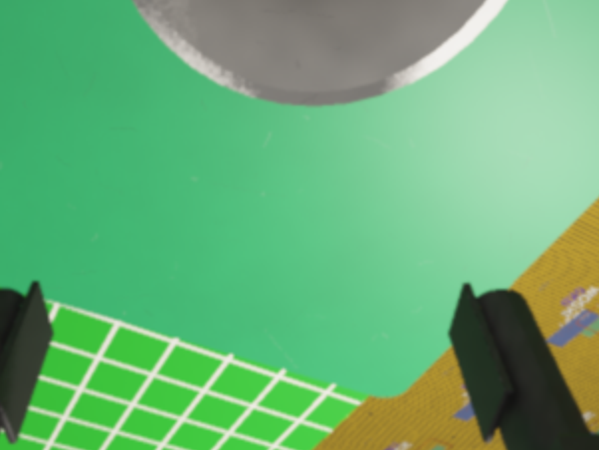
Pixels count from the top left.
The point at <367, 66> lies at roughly 12 cm from the camera.
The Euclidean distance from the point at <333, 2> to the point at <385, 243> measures 13 cm.
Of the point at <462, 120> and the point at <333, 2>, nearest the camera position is the point at <333, 2>.
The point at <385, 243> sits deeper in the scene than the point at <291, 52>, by 13 cm.
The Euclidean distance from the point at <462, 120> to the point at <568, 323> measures 151 cm.
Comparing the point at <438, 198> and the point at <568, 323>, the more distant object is the point at <568, 323>.
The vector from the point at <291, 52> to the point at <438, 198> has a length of 13 cm.
